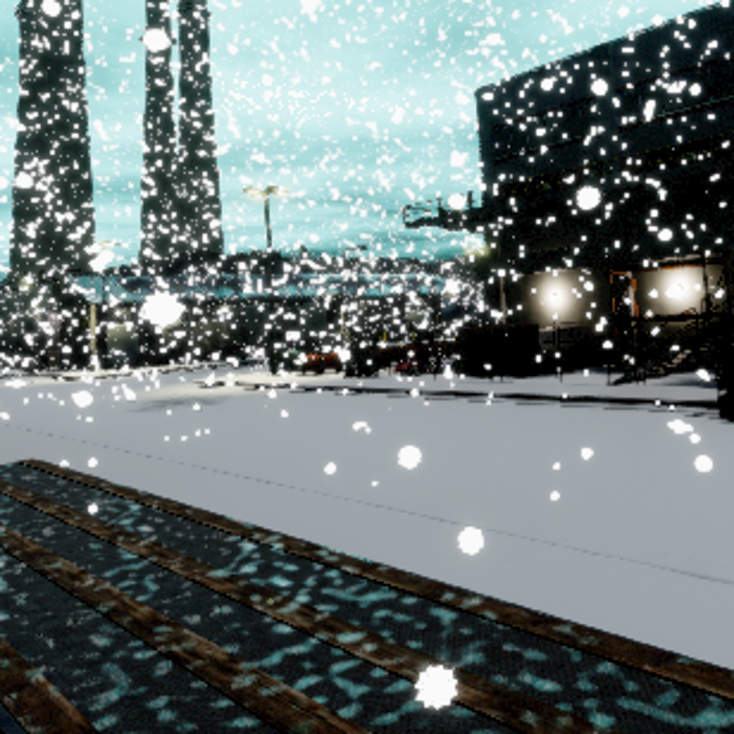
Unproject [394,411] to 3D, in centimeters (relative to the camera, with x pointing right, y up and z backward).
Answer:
(99, -121, -2485)

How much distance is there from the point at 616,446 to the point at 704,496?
4.46 meters

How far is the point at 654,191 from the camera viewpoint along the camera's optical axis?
31650 mm

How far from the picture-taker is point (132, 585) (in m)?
5.14

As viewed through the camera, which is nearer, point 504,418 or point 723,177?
point 504,418

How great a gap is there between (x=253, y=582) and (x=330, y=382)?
99.1ft

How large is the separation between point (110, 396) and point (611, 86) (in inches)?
1117

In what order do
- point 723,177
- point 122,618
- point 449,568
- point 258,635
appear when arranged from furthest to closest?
point 723,177
point 449,568
point 122,618
point 258,635

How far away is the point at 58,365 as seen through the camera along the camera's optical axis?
242 feet

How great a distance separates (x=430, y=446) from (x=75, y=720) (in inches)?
568

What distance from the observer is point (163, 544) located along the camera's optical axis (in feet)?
19.7

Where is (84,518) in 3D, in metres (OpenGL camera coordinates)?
(-2.28, -1.16, -7.02)

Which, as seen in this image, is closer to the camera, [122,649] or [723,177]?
[122,649]

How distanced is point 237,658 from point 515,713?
1.38 meters

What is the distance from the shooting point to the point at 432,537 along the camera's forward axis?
9.61 meters

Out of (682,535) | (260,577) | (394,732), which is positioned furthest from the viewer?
(682,535)

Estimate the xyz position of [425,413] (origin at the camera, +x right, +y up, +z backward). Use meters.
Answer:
(1.87, -1.24, -23.62)

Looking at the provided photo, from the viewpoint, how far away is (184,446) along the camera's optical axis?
20.9 metres

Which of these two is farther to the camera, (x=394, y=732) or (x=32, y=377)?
(x=32, y=377)

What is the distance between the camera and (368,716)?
3.22 m

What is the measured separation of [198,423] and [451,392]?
8366mm

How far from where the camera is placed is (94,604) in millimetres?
4818

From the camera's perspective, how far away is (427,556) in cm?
889
